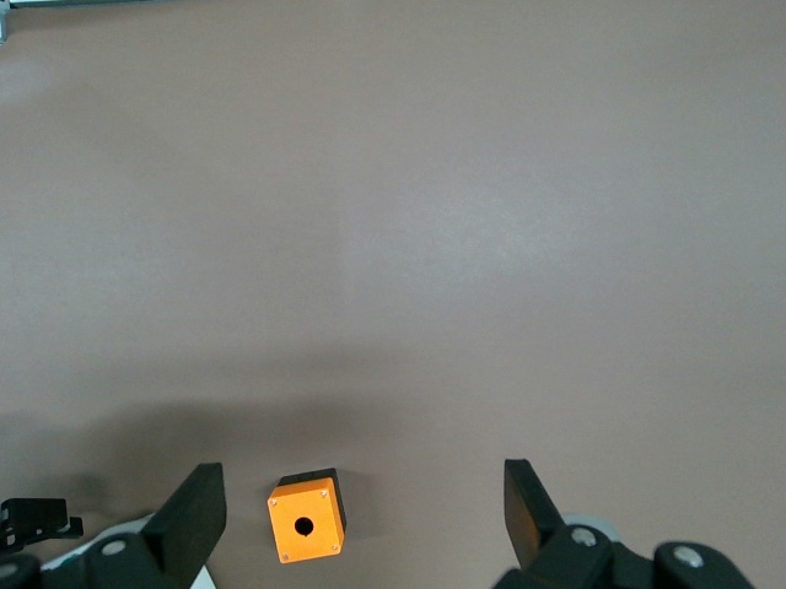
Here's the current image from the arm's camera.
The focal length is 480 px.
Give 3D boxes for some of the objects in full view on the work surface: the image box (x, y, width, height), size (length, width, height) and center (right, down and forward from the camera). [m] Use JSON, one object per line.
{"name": "orange cube", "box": [268, 469, 78, 94], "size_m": [0.086, 0.082, 0.065], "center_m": [-0.096, 0.259, 0.569]}

